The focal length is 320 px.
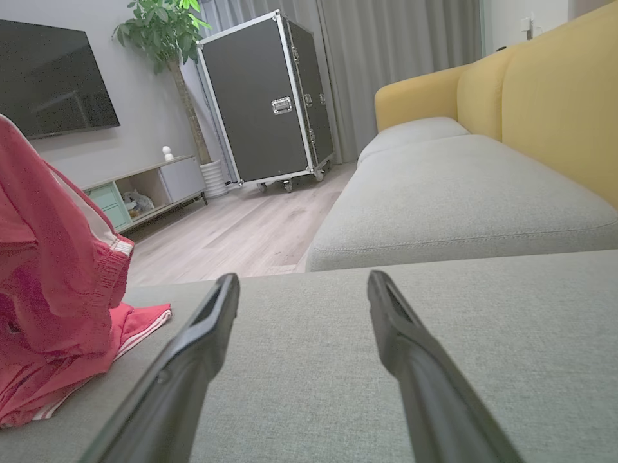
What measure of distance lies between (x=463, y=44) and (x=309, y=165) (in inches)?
74.44

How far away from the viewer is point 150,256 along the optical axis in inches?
77.78

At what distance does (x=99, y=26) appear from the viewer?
261.1 cm

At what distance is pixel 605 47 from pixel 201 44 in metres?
2.635

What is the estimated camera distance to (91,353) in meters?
0.317

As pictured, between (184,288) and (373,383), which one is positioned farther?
(184,288)

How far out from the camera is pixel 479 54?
3046 mm

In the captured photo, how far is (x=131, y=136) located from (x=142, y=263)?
1495 mm

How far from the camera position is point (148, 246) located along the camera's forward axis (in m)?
2.198

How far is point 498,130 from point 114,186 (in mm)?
2306

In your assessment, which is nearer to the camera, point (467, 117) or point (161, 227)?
point (467, 117)

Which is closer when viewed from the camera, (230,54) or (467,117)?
(467,117)

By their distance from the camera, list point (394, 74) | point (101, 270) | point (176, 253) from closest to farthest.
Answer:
point (101, 270) < point (176, 253) < point (394, 74)

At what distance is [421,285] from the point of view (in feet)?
1.151

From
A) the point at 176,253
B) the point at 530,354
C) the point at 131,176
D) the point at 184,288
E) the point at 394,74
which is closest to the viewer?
the point at 530,354

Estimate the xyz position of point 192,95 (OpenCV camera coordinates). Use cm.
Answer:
(-125.4, -146.4, 348.2)

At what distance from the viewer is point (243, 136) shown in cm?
273.7

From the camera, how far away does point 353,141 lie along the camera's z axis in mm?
3599

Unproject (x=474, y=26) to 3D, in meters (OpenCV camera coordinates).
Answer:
(1.494, -1.850, 2.989)

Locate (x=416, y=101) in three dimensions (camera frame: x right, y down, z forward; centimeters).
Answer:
(82.8, -99.6, 254.1)

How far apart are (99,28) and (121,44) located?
8.17 inches

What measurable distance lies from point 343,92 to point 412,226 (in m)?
3.223

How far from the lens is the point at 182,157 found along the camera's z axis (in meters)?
2.850
